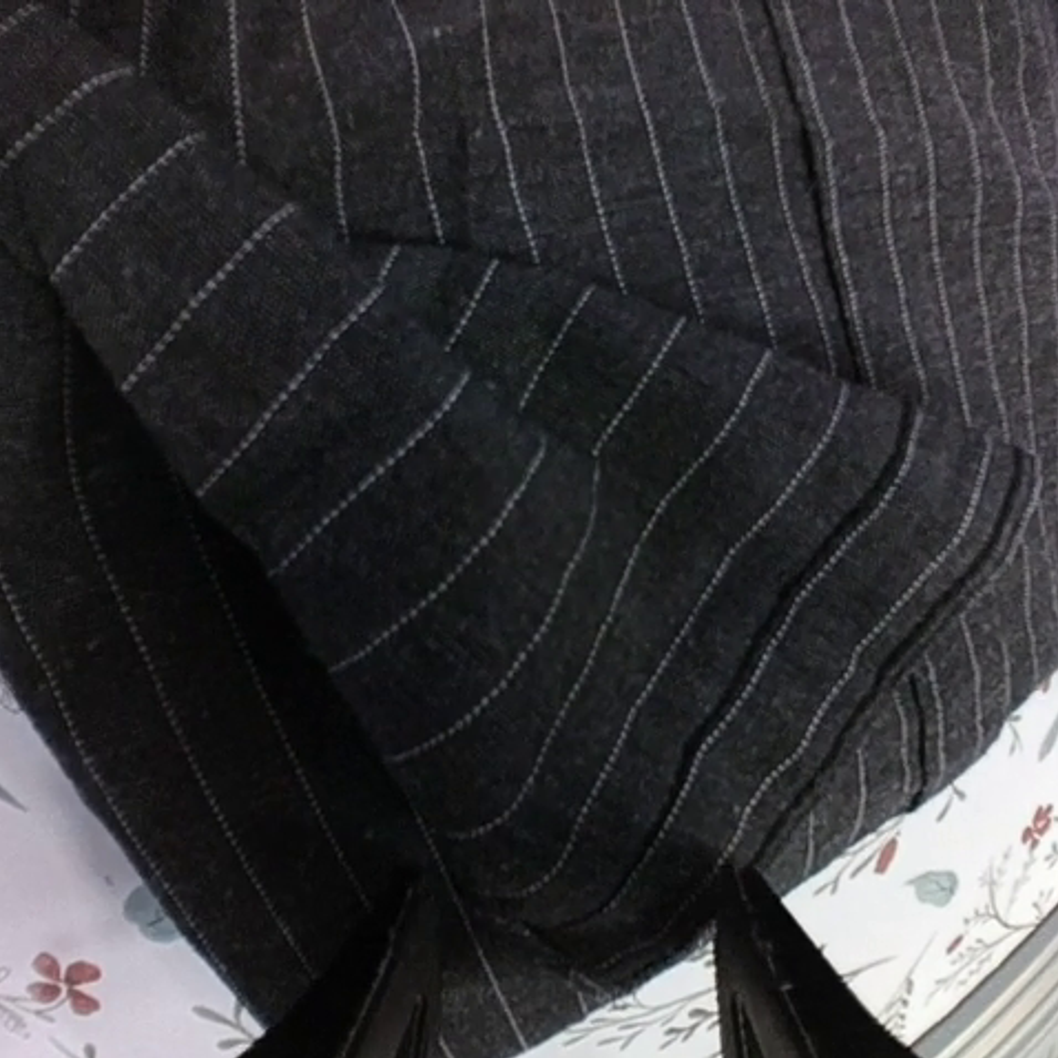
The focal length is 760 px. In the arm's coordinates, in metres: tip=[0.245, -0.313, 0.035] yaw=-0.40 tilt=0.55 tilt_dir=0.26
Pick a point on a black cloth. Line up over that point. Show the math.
Black cloth: pixel (543, 454)
Spot straight below the gripper: (579, 902)
Offset right in the picture: about -0.007 m
Offset up in the picture: about 0.059 m
Picture right, in the arm's axes = (cos(yaw), sin(yaw)) = (cos(-0.40), sin(-0.40)) = (0.921, -0.389)
Picture up, in the arm's axes = (-sin(yaw), cos(yaw)) = (0.389, 0.921)
Move = offset right * picture right + offset up * picture up = -0.007 * (0.921, -0.389) + 0.059 * (0.389, 0.921) = (0.017, 0.057) m
Goal = tip + move = (0.245, -0.313) + (0.017, 0.057) = (0.262, -0.256) m
Distance to move = sqrt(0.017^2 + 0.057^2) = 0.059 m
Lined up already (within 0.02 m)? 0.059 >= 0.02, so no
